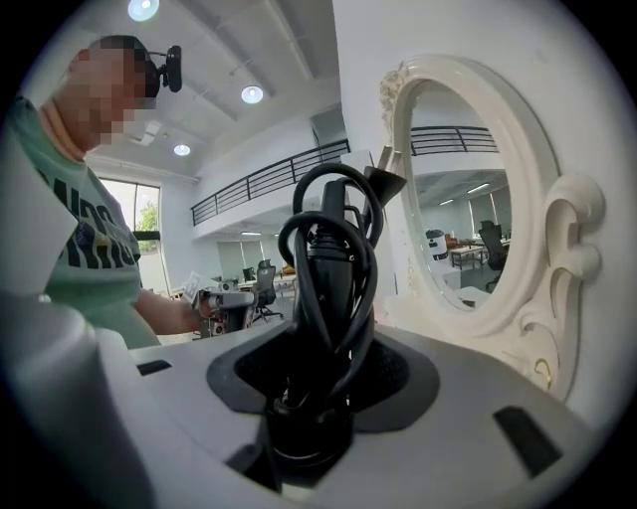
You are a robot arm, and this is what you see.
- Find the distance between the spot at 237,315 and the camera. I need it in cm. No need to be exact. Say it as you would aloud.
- twenty-eight centimetres
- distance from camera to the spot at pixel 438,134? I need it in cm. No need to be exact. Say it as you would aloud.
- two hundred forty-one centimetres
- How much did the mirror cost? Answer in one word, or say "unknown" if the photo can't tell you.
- Unknown
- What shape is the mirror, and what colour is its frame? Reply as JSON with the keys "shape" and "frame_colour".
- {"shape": "oval", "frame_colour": "white"}
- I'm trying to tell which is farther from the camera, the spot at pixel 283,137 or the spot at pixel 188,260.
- the spot at pixel 188,260
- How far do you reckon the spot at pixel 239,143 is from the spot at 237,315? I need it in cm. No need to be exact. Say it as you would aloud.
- five hundred sixty-two centimetres
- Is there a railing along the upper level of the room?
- Yes, there is.
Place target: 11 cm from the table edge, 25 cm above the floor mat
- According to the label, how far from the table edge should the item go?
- 11 cm
